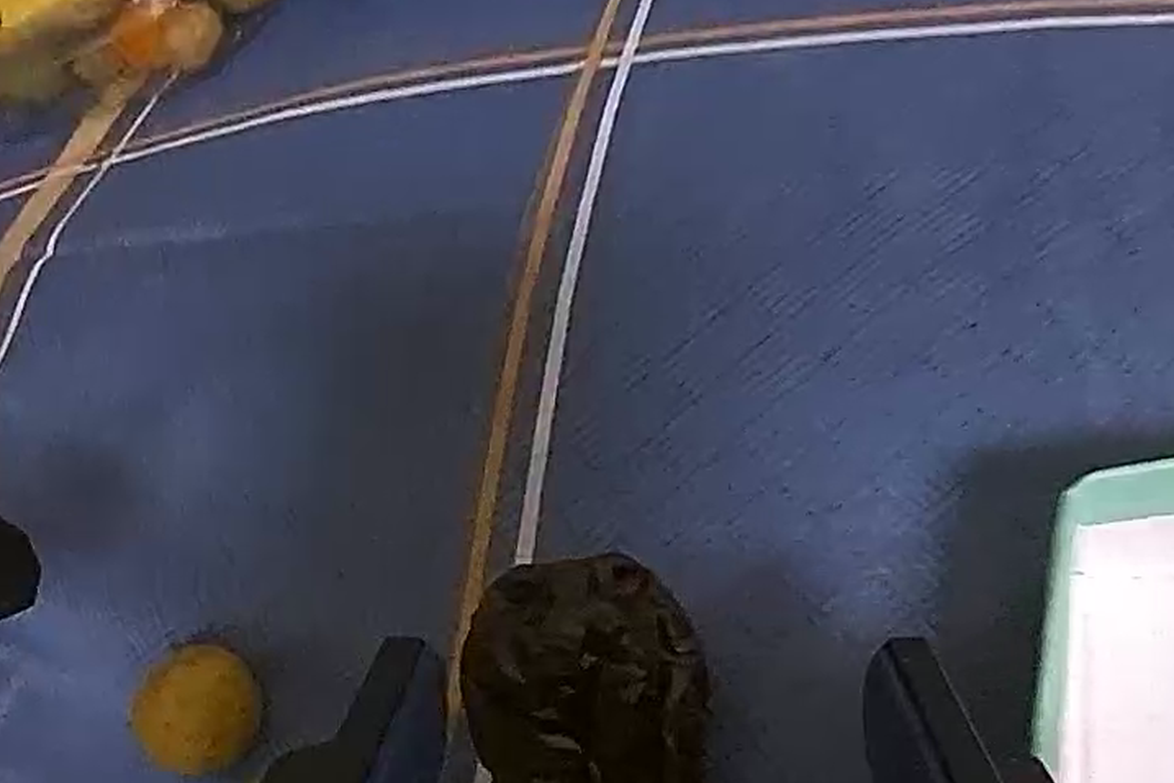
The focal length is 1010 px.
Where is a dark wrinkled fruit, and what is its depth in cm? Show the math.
Position in the image: (582, 664)
Edge pixels: (478, 755), (707, 714)
Size in the image = sqrt((707 - 478)**2 + (755 - 714)**2) = 233 px
Real size ~ 3.4 cm
Depth = focal length * real size / size in the image = 1010 * 3.4 / 233 = 14.7 cm
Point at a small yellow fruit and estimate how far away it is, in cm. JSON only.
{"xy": [200, 700], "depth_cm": 16.8}
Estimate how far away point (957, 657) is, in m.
0.146
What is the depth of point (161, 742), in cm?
16.6
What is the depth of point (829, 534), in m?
0.163
